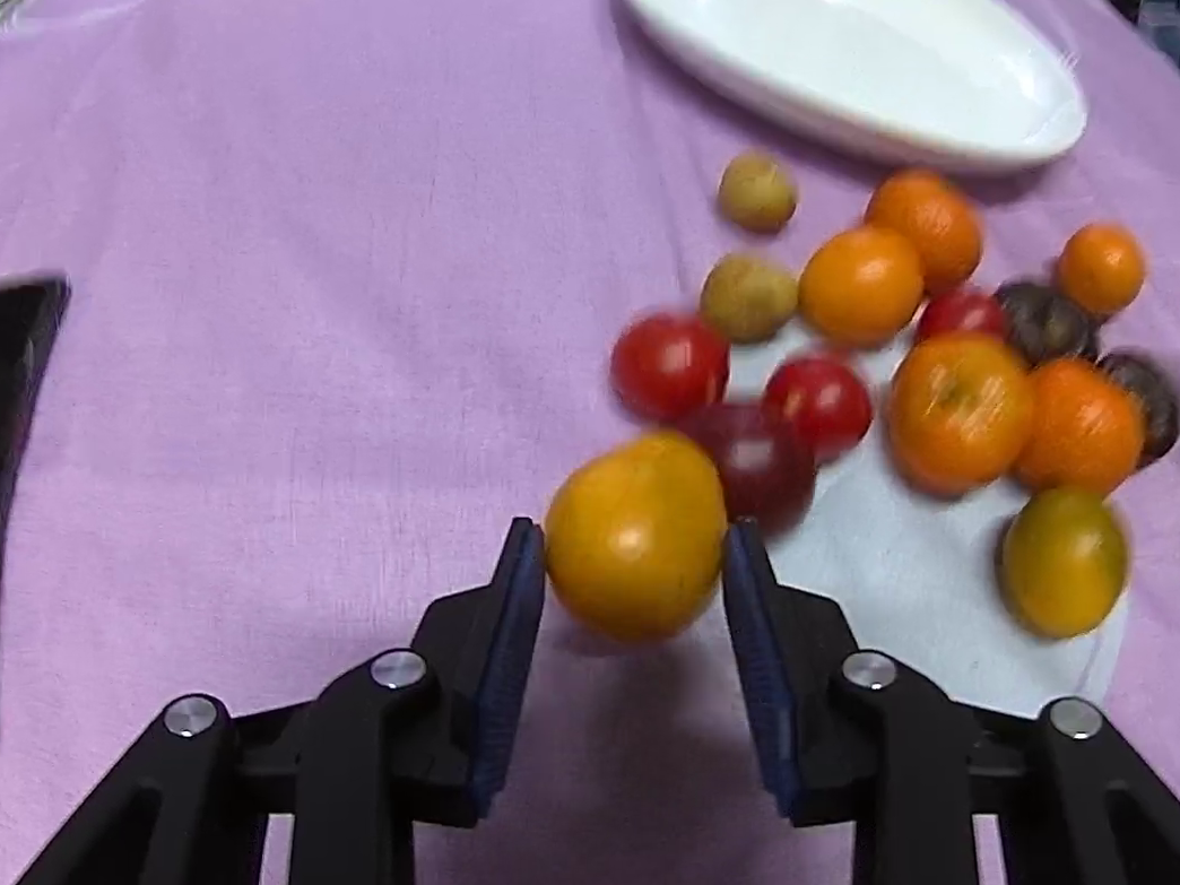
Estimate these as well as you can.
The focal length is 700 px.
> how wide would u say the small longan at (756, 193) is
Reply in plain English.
Edge to edge, the small longan at (756, 193) spans 2.7 cm.
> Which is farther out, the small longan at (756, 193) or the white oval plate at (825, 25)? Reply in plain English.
Out of the small longan at (756, 193) and the white oval plate at (825, 25), the one further from the camera is the white oval plate.
